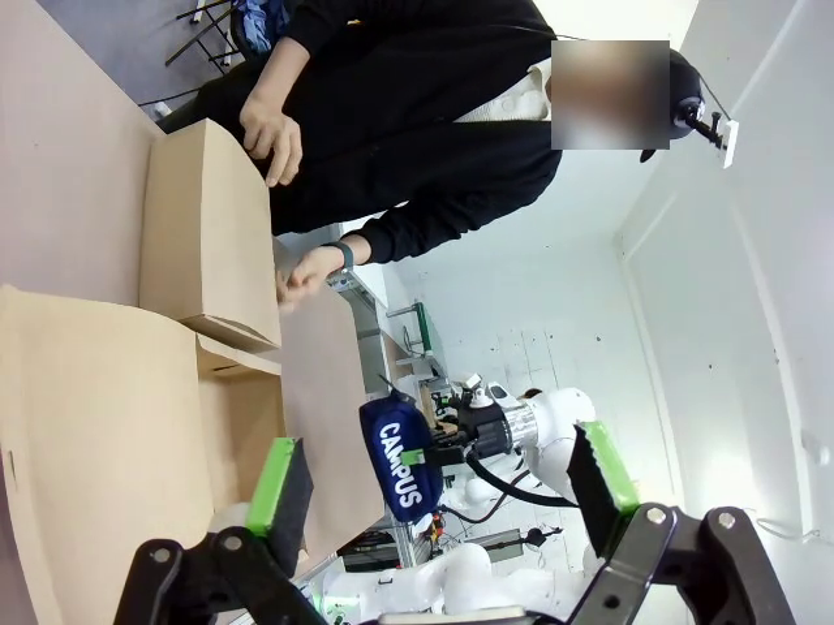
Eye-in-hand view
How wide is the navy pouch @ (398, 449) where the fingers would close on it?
From the image, the width of the navy pouch @ (398, 449) is estimated at 9.1 cm.
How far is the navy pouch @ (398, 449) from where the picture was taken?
Looking through the camera, the navy pouch @ (398, 449) is about 73.6 cm away.
